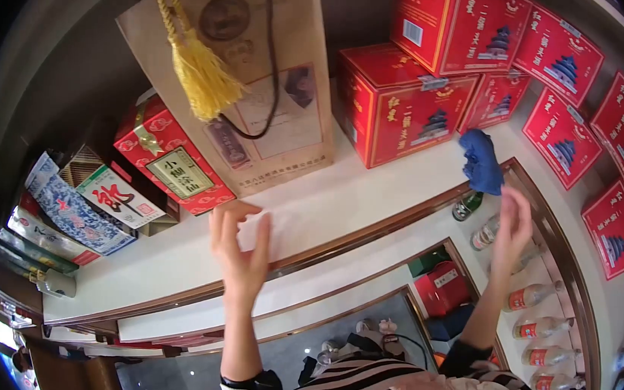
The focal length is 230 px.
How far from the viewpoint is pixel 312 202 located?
33.1 centimetres

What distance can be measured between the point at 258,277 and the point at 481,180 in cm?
34.5

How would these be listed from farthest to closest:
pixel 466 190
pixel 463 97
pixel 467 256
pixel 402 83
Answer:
pixel 467 256 > pixel 466 190 > pixel 463 97 > pixel 402 83

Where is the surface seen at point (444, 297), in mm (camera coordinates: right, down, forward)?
(578, 449, 823)

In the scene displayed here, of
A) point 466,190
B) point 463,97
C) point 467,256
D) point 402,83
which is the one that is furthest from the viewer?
point 467,256

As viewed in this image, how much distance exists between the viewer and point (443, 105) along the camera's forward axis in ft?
0.895

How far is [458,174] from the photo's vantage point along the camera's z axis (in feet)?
1.059

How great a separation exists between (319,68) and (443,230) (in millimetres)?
671

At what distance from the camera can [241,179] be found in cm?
31.8

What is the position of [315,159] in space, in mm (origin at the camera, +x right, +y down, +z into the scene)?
(5, -50, 329)

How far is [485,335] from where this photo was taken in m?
0.234

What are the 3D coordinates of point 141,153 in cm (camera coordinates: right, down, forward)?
(-19.2, -4.8, 20.6)

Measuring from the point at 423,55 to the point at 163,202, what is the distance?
42.1 centimetres

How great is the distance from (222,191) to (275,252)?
0.117 meters

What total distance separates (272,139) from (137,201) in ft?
0.696

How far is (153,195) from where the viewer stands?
29.2 centimetres

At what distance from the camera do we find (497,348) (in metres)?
0.417

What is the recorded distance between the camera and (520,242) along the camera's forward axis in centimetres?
20.6

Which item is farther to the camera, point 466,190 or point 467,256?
point 467,256

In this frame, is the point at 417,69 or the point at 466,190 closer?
the point at 417,69

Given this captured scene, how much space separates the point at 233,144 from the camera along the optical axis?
254mm

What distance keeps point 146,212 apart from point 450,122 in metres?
0.491
